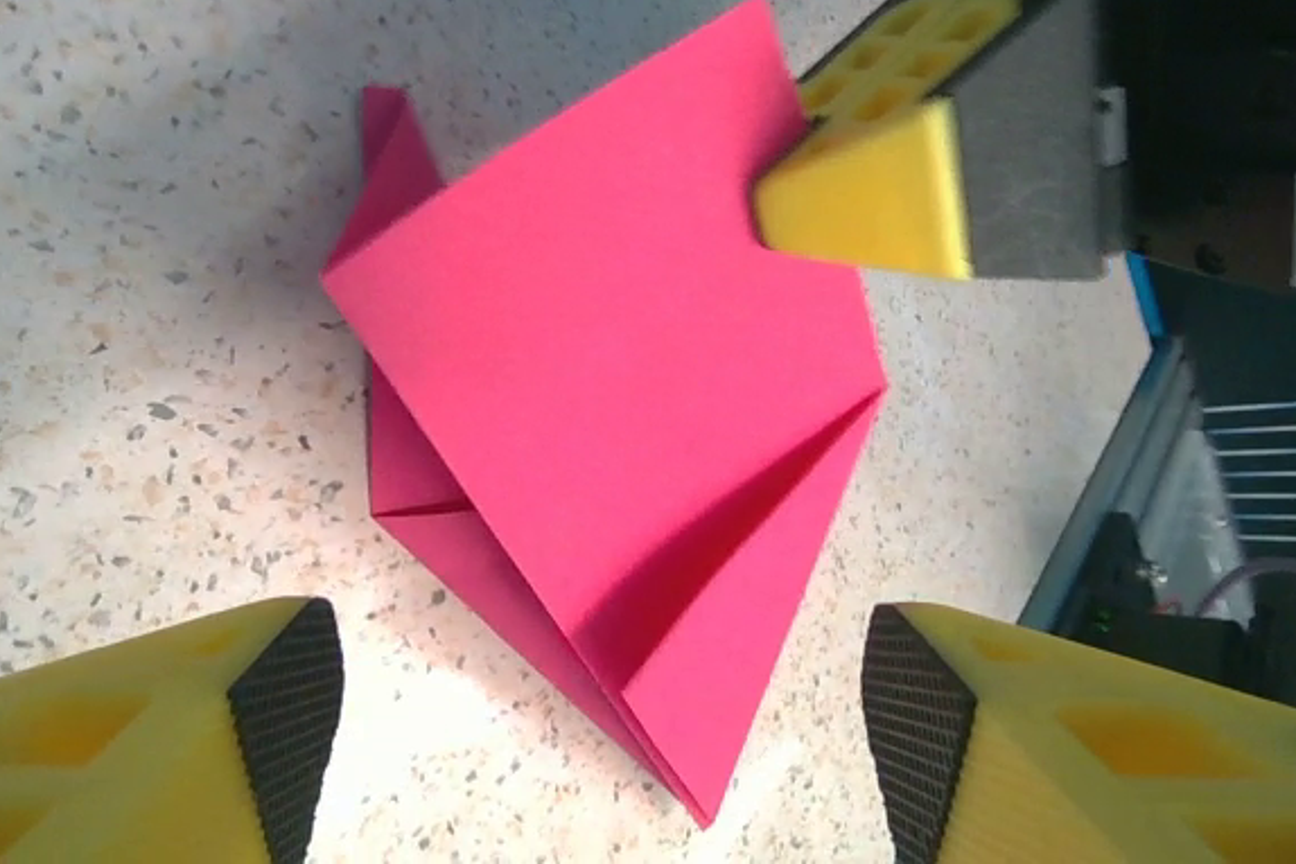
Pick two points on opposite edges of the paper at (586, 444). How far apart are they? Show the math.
Actual size ≈ 11.7 cm
Edge pixels: (371, 495), (881, 376)
Apparent size = √((881 − 371)² + (495 − 376)²) = 524 px
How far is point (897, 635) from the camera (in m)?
0.084
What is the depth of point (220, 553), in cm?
17.1
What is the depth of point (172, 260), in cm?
17.2
